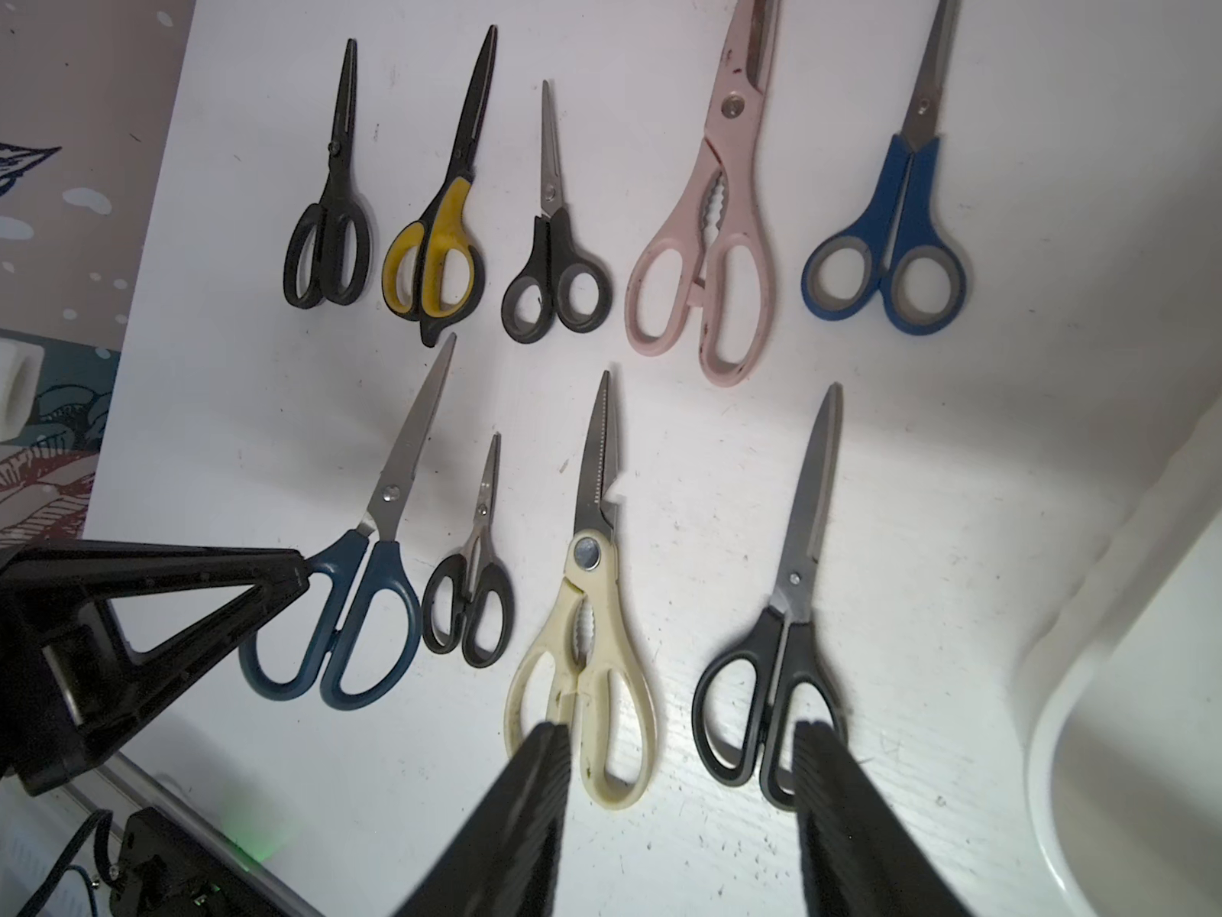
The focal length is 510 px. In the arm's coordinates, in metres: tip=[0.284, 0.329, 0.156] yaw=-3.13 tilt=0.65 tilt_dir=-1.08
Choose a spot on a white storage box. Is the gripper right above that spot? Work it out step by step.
White storage box: pixel (1209, 636)
Where the gripper would land: (780, 611)
Offset right in the picture ≈ 0.148 m
Offset up in the picture ≈ 0.000 m
Picture right, in the arm's axes = (cos(yaw), sin(yaw)) = (cos(-3.13), sin(-3.13)) = (-1.000, -0.012)
Picture up, in the arm's axes = (-sin(yaw), cos(yaw)) = (0.012, -1.000)
Move = offset right × picture right + offset up × picture up = 0.148 × (-1.000, -0.012) + 0.000 × (0.012, -1.000) = (-0.148, -0.002) m
Target = tip + move = (0.284, 0.329) + (-0.148, -0.002) = (0.136, 0.327) m
Length of the move = √((-0.148)² + (-0.002)²) = 0.148 m
Lined up (within 0.02 m)? 0.148 ≥ 0.02, so no
